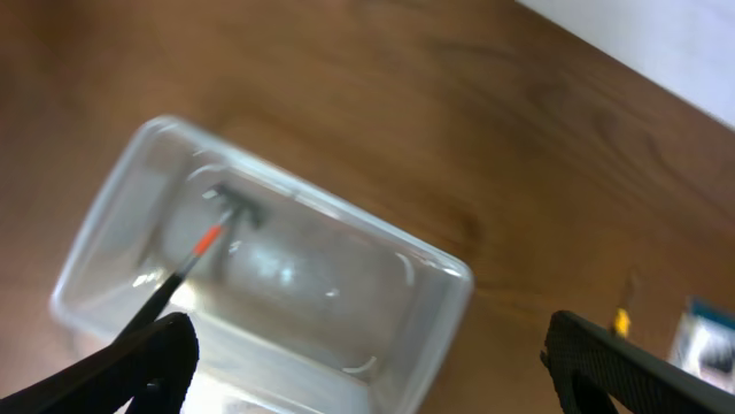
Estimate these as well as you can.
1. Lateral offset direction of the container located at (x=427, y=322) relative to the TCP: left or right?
Looks like right.
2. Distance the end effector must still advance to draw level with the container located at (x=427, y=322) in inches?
10.5 inches more.
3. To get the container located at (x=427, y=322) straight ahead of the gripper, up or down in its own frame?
Go down.
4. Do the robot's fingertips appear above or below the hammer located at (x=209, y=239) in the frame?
The robot's fingertips appear below the hammer located at (x=209, y=239) in the frame.
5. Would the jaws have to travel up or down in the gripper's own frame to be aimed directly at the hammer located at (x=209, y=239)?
It's down in the gripper's frame.
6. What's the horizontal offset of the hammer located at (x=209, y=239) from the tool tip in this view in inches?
6.8 inches to the left or so.
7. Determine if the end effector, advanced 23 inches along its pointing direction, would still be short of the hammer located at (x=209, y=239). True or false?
false
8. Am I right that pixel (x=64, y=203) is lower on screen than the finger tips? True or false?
False.
